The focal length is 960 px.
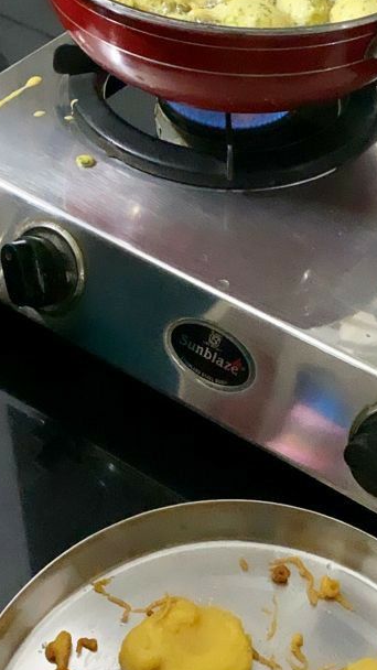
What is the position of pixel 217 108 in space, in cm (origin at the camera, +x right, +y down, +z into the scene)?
(2, -14, 59)

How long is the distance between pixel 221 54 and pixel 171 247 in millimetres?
119

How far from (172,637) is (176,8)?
40 centimetres

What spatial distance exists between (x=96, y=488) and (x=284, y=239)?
0.21 meters

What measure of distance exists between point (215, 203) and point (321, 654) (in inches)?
11.4

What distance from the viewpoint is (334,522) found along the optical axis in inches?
23.2

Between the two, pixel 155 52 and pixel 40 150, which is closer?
pixel 155 52

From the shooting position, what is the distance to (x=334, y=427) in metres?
0.56

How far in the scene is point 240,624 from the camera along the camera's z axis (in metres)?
0.56

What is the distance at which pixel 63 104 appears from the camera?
2.32 ft

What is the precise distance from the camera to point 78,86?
0.72m

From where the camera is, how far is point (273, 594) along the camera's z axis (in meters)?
0.59

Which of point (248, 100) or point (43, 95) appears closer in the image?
point (248, 100)

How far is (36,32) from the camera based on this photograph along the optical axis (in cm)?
103

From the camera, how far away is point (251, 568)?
60cm

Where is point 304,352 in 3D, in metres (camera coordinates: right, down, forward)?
(0.07, 0.01, 0.54)

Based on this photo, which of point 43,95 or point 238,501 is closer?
point 238,501

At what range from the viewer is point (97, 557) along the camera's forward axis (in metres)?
0.60

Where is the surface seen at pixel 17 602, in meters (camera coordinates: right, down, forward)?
(-0.10, 0.16, 0.56)

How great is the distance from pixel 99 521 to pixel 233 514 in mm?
88

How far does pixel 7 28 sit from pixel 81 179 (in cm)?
46
